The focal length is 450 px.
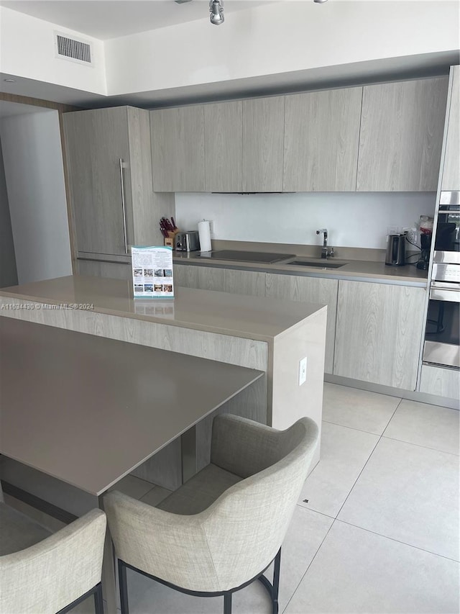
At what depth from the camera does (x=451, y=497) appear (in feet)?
7.33

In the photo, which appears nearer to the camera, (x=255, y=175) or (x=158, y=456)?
(x=158, y=456)

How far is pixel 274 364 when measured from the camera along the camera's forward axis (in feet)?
6.03

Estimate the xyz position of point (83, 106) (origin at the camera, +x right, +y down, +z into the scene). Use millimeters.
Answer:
(-1479, -2010, 4535)

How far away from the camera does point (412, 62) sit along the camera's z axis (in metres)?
2.94

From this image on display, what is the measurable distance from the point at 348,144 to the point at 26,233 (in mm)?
3604

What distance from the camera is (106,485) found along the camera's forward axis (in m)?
1.13

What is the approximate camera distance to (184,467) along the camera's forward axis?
2.19 metres

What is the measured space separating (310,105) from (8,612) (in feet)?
11.2

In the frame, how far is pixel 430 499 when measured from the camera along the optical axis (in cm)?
222

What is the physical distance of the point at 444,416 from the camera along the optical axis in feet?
9.97

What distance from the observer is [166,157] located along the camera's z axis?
4191 millimetres

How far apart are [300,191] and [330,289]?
0.87 metres

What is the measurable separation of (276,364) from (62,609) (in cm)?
108

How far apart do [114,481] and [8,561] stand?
0.28 meters

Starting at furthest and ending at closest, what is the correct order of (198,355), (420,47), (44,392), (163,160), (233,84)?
(163,160)
(233,84)
(420,47)
(198,355)
(44,392)

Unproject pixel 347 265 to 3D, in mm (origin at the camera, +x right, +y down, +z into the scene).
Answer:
(943, -335, 3619)

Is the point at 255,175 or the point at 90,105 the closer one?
the point at 255,175

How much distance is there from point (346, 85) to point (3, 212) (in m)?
4.30

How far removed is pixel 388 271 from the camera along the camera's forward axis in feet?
10.9

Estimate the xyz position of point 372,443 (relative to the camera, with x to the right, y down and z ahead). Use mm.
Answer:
(866, 825, 2736)

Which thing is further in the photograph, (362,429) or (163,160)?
(163,160)

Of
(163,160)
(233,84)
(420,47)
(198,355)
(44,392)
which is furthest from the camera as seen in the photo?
(163,160)
